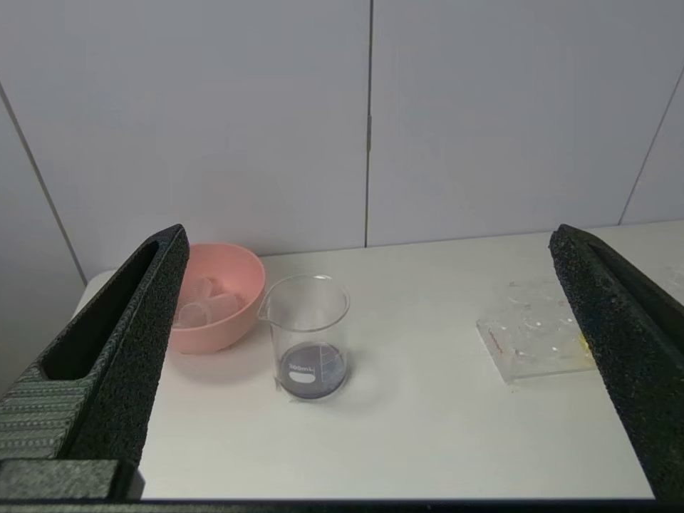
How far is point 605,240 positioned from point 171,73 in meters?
0.627

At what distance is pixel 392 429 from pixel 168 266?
0.387 m

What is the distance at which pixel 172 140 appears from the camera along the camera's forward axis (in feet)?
1.767

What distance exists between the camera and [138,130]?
52.4 cm

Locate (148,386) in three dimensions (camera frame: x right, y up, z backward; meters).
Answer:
(-0.039, -0.026, -0.092)

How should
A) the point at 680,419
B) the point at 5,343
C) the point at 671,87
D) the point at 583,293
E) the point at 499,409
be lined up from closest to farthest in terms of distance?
the point at 680,419 < the point at 583,293 < the point at 499,409 < the point at 671,87 < the point at 5,343

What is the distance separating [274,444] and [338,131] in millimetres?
358

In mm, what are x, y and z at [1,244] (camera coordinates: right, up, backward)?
(-445, 15, -588)

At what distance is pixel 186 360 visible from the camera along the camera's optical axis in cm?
51.5

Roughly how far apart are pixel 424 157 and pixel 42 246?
51.9 cm

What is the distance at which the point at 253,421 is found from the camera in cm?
45.5

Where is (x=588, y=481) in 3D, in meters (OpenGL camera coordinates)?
(0.215, -0.196, -0.403)

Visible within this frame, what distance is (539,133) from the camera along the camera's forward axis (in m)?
0.602

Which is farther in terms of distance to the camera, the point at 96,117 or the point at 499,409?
the point at 96,117

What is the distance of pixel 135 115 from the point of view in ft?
1.685

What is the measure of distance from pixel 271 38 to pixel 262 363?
0.353m

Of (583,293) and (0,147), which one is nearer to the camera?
(583,293)

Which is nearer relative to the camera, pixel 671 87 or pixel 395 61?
pixel 395 61

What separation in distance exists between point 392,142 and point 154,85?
0.285 metres

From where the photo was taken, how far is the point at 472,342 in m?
0.530

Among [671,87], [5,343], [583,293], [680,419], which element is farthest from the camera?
[5,343]

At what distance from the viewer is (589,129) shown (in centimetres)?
60.8

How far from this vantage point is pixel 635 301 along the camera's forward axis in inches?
3.57
